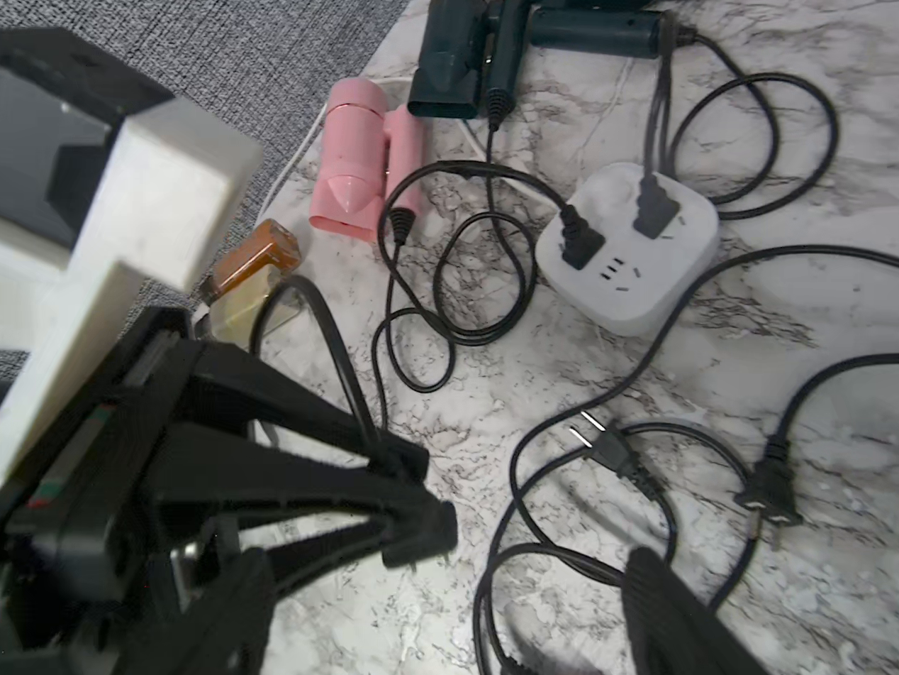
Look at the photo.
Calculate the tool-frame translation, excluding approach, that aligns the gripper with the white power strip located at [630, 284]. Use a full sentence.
In the gripper frame, pointing the fingers straight at the white power strip located at [630, 284] calls for a shift of 11.5 centimetres to the right and 3.7 centimetres down.
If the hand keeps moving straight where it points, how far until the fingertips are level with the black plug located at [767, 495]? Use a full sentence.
To be level with the black plug located at [767, 495], the gripper must still advance 11.4 centimetres.
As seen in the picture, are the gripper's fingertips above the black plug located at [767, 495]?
No.
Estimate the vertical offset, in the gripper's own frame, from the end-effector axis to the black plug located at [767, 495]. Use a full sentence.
The up/down move of the end effector in its own frame that lines it up with the black plug located at [767, 495] is 9.7 centimetres down.
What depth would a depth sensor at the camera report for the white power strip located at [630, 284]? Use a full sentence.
The white power strip located at [630, 284] is at a depth of 31.0 centimetres.
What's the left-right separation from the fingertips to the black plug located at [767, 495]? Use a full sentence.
The off-center distance of the black plug located at [767, 495] from the gripper centerline is 15.9 centimetres to the right.
